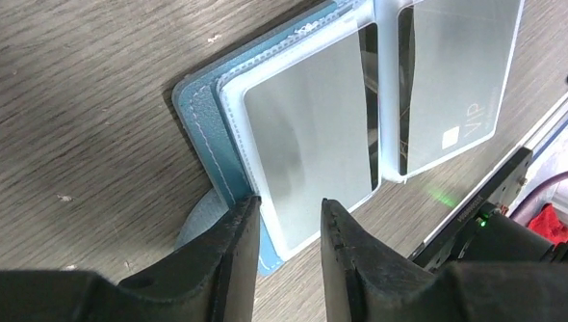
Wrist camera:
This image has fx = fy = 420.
the surface at [535, 108] / the surface at [148, 155] distance (cm) = 36
far object the surface at [472, 179] vs the surface at [203, 133] = surface at [472, 179]
camera-nearest of the surface at [148, 155] and the surface at [535, 108] = surface at [148, 155]
Distance (the surface at [544, 22], the surface at [240, 80]) (cm) = 26
distance camera to the surface at [527, 125] (cm) = 36
the surface at [544, 22] depth from viewpoint (cm) = 28
